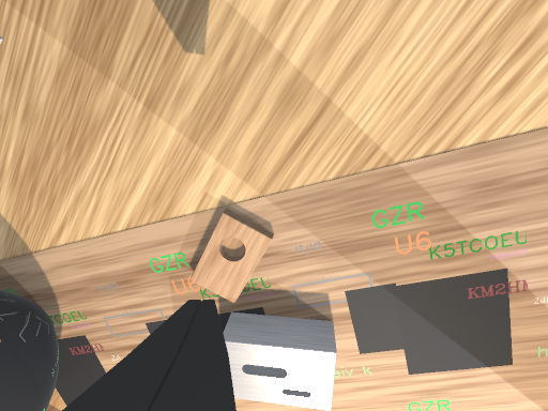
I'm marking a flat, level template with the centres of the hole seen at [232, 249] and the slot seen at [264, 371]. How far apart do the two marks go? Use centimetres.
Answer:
around 9.7 centimeters
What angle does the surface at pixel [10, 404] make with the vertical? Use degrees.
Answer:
around 2°
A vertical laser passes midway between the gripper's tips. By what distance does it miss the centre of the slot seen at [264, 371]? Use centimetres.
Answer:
around 11.4 centimeters
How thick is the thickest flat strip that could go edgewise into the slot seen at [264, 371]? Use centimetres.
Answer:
around 1.0 centimeters
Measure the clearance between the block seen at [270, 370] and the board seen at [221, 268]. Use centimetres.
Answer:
around 1.7 centimeters
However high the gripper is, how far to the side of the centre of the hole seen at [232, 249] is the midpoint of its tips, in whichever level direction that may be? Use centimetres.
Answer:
around 2.6 centimeters
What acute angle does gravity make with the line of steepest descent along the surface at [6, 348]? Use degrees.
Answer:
around 14°
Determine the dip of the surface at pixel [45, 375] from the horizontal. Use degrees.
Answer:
around 67°
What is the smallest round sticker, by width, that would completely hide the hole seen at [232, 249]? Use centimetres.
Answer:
around 2.1 centimeters
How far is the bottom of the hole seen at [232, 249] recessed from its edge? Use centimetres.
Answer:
around 0.8 centimeters
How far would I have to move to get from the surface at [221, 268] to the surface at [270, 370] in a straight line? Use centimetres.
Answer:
around 9.2 centimeters
